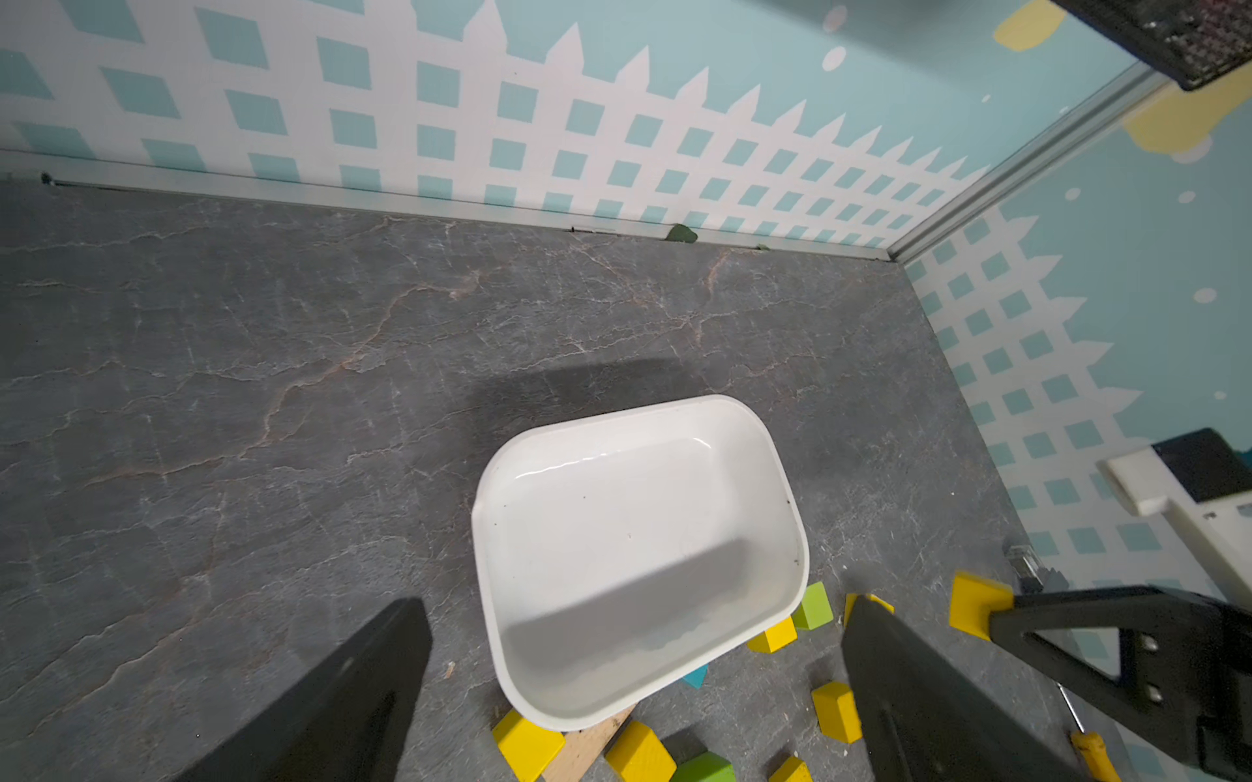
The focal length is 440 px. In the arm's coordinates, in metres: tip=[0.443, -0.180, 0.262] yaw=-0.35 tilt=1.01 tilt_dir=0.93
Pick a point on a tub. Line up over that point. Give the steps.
Tub: at (488, 515)
Going straight down, the gripper lands at: (494, 621)
Error right in the picture ≈ -0.009 m
Error up in the picture ≈ 0.054 m
Picture right, in the arm's axes = (cos(yaw), sin(yaw)) = (cos(-0.35), sin(-0.35)) = (0.939, -0.343)
Picture up, in the arm's axes = (-sin(yaw), cos(yaw)) = (0.343, 0.939)
Move = error right × picture right + error up × picture up = -0.009 × (0.939, -0.343) + 0.054 × (0.343, 0.939) = (0.010, 0.054) m
Goal = tip + move = (0.443, -0.180) + (0.010, 0.054) = (0.453, -0.126) m
Distance to move = √(0.010² + 0.054²) = 0.055 m
Lined up before moving (within 0.02 m)? 0.055 ≥ 0.02, so no
